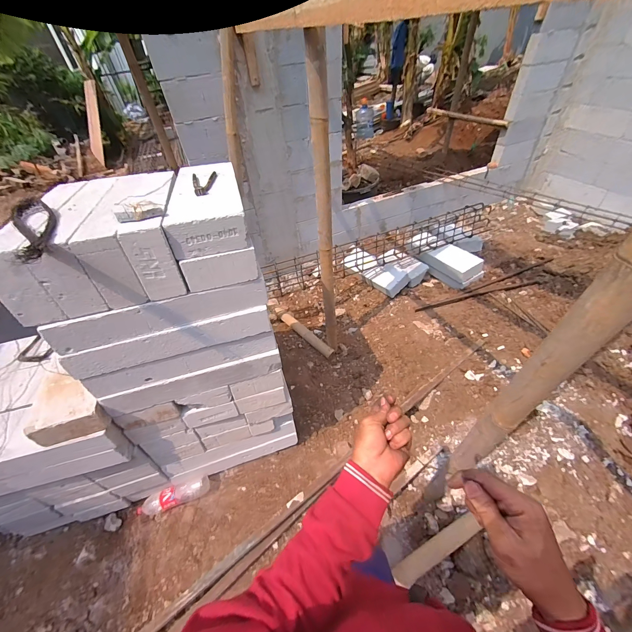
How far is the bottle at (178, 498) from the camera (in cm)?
133.2
